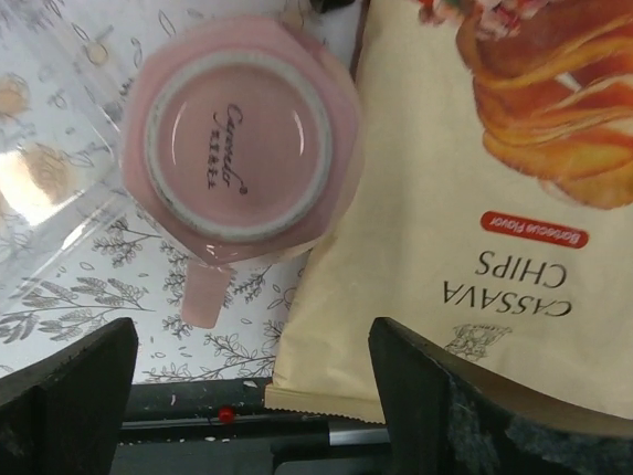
Q1. Tracing a straight line with your finger from the cassava chips packet seen at <515, 242> toward the pink mug, do you move left or right?
A1. left

Q2. Sweeping your gaze from the left side of the picture, which of the cassava chips packet seen at <515, 242> or the pink mug would you notice later?
A2. the cassava chips packet

Q3. If the two objects were actually the same size, which would look bigger in the image, the cassava chips packet seen at <515, 242> or the pink mug?
A3. the pink mug

Q4. Suppose a radar at the camera lens pinged once. Would the echo off the pink mug arrive before the echo off the cassava chips packet seen at <515, 242>?
A4. yes

Q5. Rotate this image 180 degrees: would the cassava chips packet seen at <515, 242> then appear lower than the pink mug?
A5. no

